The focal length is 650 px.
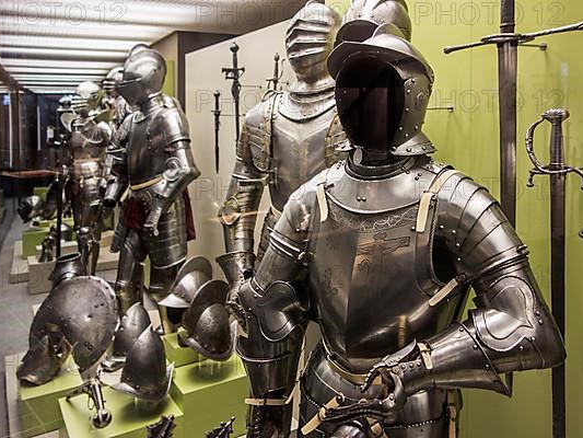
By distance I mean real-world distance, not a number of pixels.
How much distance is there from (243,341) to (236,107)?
1.00m

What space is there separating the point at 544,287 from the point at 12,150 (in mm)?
2486

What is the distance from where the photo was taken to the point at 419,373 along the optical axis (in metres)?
1.34

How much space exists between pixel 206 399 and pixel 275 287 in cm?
131

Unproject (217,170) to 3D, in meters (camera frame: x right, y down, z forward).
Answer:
(-0.32, -0.21, 2.75)

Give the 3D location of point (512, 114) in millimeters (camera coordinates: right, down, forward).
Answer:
(620, -293, 1801)

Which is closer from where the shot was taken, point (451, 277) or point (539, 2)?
point (451, 277)

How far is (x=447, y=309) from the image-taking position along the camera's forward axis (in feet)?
5.10

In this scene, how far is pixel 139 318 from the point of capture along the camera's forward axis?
3.20m

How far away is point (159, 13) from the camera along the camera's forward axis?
232 cm

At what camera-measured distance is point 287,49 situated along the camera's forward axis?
230 centimetres

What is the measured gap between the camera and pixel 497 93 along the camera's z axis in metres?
1.97

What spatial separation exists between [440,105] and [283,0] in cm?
68

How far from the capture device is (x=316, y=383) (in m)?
1.70

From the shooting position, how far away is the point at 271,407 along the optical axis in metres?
1.83

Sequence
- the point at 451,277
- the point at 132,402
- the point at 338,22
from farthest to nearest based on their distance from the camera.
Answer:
1. the point at 132,402
2. the point at 338,22
3. the point at 451,277

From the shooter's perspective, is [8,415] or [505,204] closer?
[505,204]

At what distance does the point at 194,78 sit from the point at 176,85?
131mm

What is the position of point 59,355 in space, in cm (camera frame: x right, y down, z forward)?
(-113, 66, 317)

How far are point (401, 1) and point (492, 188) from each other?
68 centimetres

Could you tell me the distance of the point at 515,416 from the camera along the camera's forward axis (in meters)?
2.00

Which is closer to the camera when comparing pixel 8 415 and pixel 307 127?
pixel 307 127

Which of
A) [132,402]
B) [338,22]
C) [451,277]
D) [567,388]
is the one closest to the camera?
[451,277]
